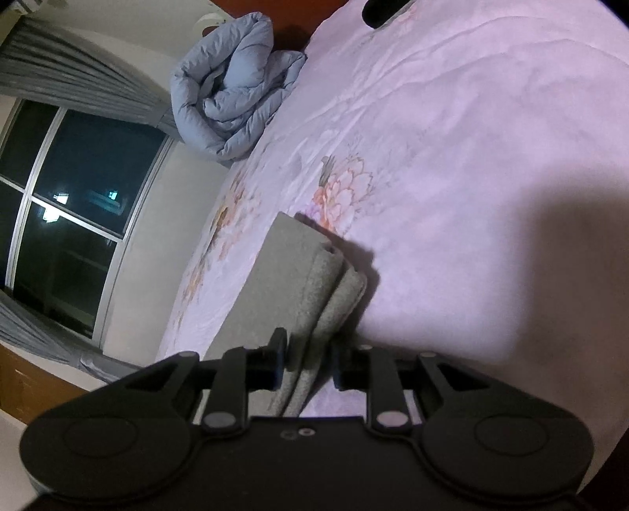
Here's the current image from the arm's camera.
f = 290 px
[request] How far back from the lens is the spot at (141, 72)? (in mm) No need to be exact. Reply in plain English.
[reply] About 1308 millimetres.
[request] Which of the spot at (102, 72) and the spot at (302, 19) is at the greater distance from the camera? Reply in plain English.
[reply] The spot at (102, 72) sits farther back.
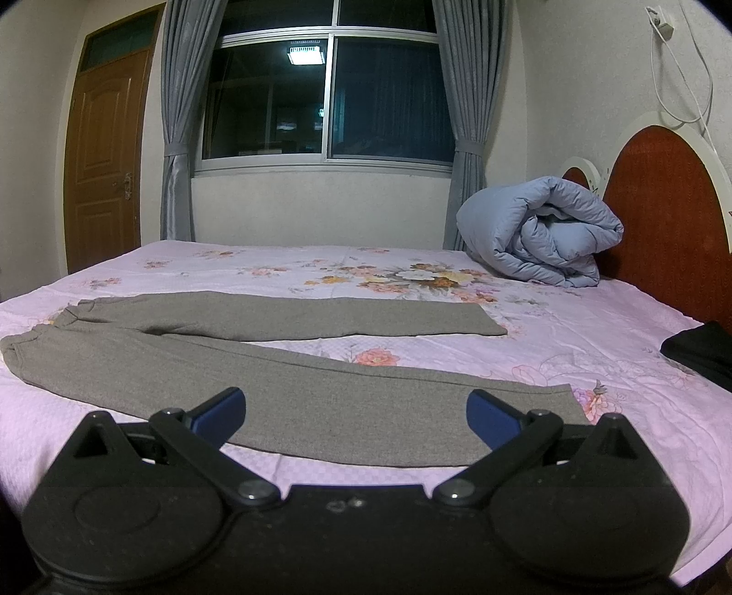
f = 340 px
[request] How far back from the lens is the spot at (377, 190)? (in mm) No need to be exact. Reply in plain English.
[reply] About 1821 millimetres.
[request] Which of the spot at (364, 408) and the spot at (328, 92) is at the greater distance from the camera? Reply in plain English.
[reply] The spot at (328, 92) sits farther back.
